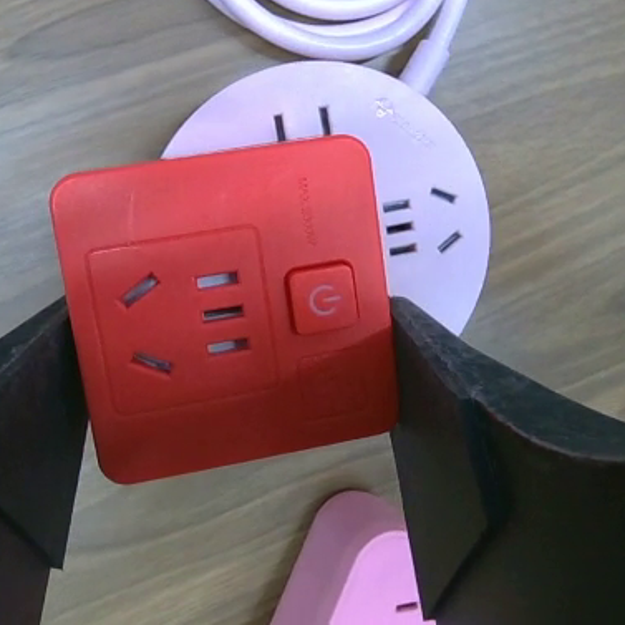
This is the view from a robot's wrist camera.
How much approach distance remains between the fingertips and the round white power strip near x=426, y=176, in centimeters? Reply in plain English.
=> Moving straight along its axis, the tool tip reaches the level of the round white power strip near x=426, y=176 after 5 centimeters.
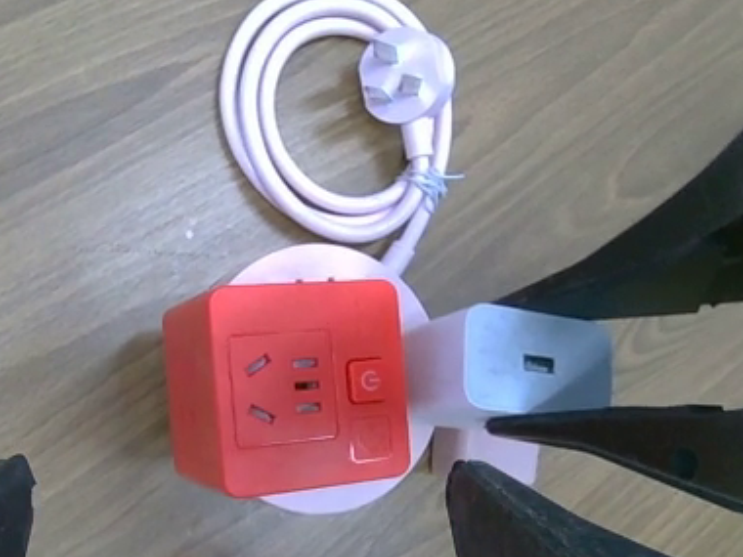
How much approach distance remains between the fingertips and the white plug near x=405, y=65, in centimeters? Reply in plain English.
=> Moving straight along its axis, the tool tip reaches the level of the white plug near x=405, y=65 after 20 centimeters.
